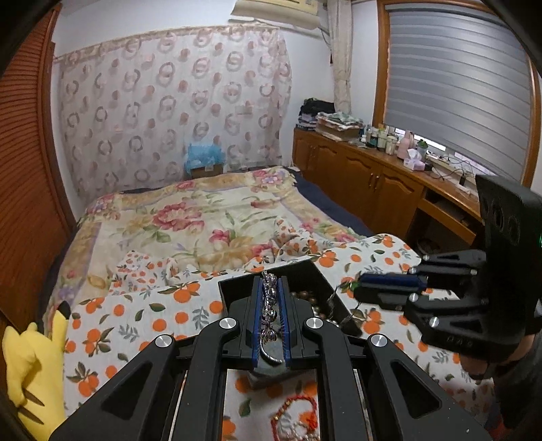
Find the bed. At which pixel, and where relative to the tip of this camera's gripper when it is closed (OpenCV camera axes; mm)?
(203, 217), offset (-325, -99, 845)

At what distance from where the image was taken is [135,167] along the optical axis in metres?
1.59

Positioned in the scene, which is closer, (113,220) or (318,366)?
(318,366)

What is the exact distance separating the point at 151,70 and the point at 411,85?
2236 millimetres

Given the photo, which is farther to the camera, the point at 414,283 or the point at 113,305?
the point at 113,305

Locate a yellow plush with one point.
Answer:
(30, 366)

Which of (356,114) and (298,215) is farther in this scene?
(356,114)

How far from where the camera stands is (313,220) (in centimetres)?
99.3

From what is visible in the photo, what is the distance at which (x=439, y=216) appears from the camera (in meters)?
0.94

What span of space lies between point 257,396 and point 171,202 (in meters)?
1.13

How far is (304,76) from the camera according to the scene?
1.75 meters

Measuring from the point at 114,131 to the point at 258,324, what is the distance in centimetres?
206.8

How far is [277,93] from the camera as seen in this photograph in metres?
1.75

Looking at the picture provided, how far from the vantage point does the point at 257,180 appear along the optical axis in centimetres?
134.6

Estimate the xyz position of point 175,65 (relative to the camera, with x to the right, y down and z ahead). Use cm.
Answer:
(-83.4, -144.5, 124.6)

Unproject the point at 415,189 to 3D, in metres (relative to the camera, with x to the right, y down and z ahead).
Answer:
(0.909, -0.260, 1.066)

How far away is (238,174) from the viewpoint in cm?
136.8

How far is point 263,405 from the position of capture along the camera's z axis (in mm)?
169

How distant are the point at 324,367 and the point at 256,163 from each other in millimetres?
2162
